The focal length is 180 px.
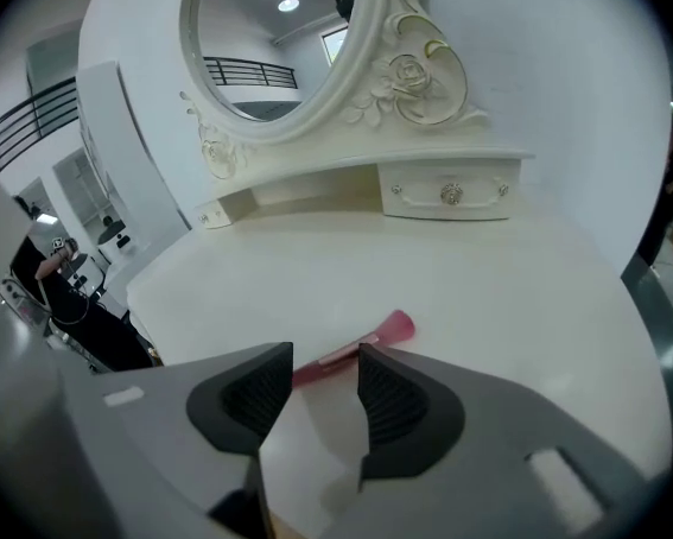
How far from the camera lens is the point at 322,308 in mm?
163

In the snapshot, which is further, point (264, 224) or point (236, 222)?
point (236, 222)

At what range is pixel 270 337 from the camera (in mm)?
151

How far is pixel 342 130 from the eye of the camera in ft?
0.891

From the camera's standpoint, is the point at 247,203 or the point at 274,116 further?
the point at 247,203

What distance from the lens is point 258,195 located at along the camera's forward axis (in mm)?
459

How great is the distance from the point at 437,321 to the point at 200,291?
30.9cm

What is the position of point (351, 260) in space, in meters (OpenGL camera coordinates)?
(0.017, 0.010, -0.201)

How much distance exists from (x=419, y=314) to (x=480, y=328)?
47 mm

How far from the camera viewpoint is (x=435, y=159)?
16.7cm

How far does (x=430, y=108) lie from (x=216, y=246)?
0.478 m

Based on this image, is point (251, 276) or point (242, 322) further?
point (251, 276)

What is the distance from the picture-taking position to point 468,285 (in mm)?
137

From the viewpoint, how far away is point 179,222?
2.889ft

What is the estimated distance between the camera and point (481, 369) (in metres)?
0.090

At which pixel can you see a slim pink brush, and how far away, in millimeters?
(380, 334), 129 millimeters

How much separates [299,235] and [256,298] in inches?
4.95

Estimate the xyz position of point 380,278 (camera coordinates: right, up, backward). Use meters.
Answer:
(0.043, -0.009, -0.171)
